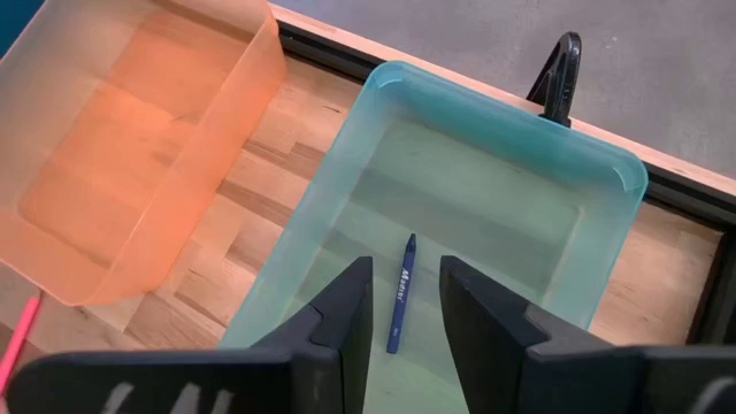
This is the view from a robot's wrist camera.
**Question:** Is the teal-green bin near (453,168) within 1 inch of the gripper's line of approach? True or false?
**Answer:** False.

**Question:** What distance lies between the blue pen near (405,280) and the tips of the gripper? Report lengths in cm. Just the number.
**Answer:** 17.5

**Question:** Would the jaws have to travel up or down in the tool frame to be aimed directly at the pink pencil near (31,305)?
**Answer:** down

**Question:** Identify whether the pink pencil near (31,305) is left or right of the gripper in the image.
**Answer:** left

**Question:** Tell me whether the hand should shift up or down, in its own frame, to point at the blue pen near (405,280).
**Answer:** down

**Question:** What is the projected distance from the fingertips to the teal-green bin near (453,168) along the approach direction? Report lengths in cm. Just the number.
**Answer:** 19.9

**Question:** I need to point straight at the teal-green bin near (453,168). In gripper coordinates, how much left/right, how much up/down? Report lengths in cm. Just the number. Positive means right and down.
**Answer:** 5.2, 2.0

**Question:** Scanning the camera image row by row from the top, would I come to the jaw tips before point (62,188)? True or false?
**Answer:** False.

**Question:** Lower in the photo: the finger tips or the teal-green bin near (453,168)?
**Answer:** The finger tips.

